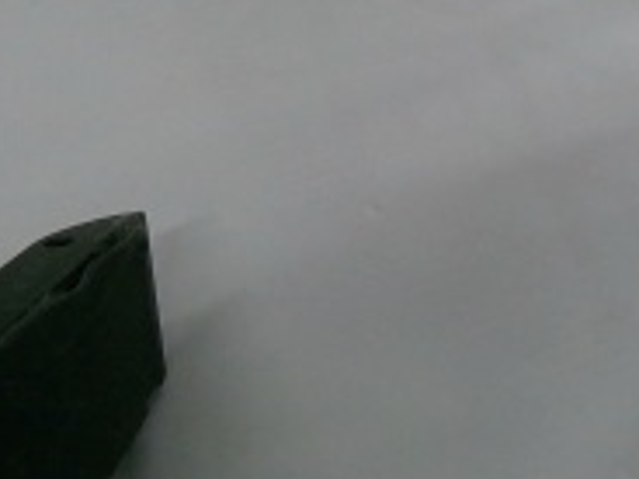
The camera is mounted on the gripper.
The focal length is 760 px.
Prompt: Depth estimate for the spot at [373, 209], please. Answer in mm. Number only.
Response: 115

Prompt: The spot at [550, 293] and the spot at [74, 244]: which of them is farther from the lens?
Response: spot at [550, 293]

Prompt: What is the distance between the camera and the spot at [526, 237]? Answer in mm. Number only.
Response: 110

